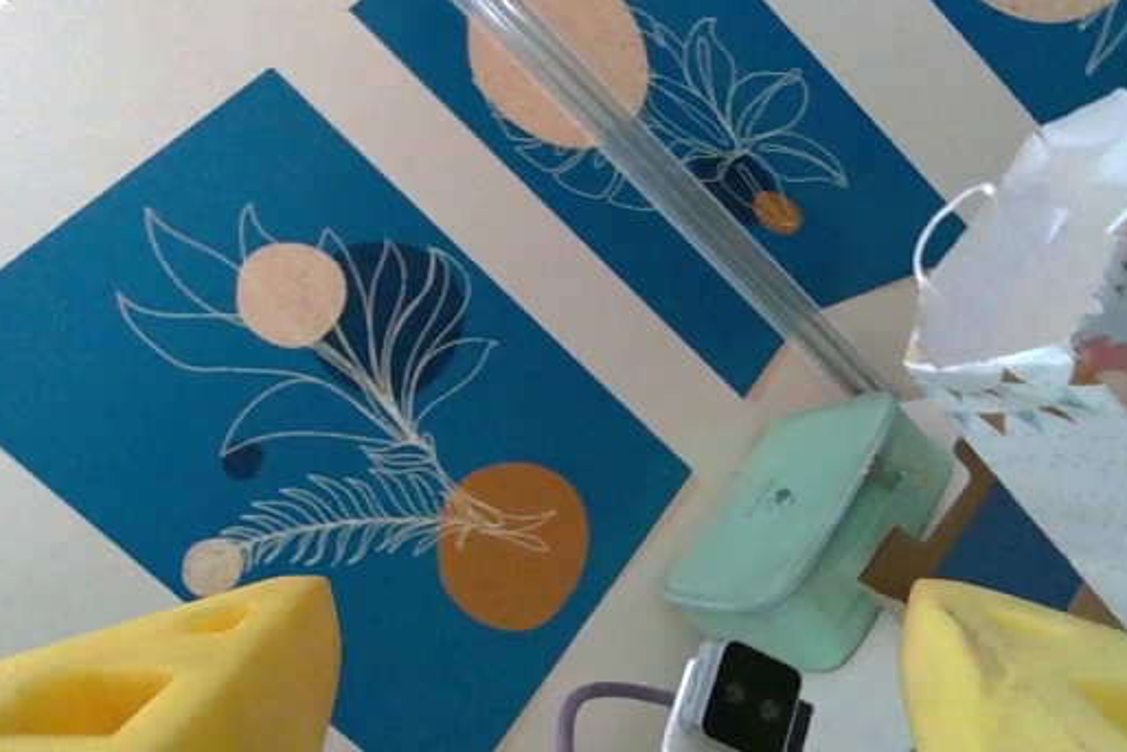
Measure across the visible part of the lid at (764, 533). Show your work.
Actual span ≈ 25.6 cm
Edges: (713, 609), (857, 397)
Apparent span = √((857 - 713)² + (609 - 397)²) = 256 px
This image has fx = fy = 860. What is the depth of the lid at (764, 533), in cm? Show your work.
Distance = focal length · actual span / apparent span = 860 · 25.6 / 256 = 86.0 cm
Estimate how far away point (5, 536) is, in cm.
68.7
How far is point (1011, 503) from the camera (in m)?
0.71
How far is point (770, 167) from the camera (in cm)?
91.1
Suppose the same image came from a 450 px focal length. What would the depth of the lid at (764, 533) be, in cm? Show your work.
Distance = focal length · actual span / apparent span = 450 · 25.6 / 256 = 45.0 cm
